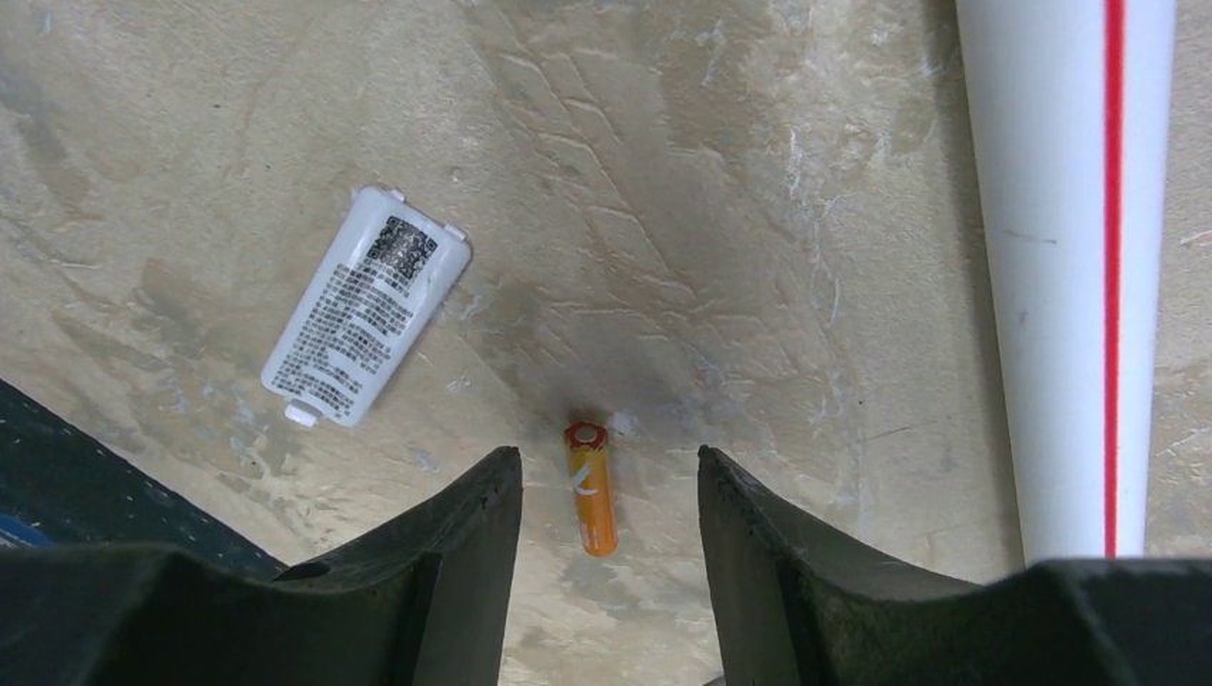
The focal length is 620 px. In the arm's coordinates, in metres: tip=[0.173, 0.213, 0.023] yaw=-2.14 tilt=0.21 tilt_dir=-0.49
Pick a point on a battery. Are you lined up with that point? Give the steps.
Battery: pixel (586, 442)
Spot straight below the gripper: (610, 438)
Offset right in the image ≈ -0.006 m
Offset up in the image ≈ 0.001 m
Image right, in the arm's axes = (cos(yaw), sin(yaw)) = (cos(-2.14), sin(-2.14)) = (-0.539, -0.842)
Image up, in the arm's axes = (-sin(yaw), cos(yaw)) = (0.842, -0.539)
Move = offset right × image right + offset up × image up = -0.006 × (-0.539, -0.842) + 0.001 × (0.842, -0.539) = (0.004, 0.005) m
Goal = tip + move = (0.173, 0.213) + (0.004, 0.005) = (0.177, 0.218) m
Length of the move = √(0.004² + 0.005²) = 0.006 m
Lined up (within 0.02 m)? 0.006 < 0.02, so yes
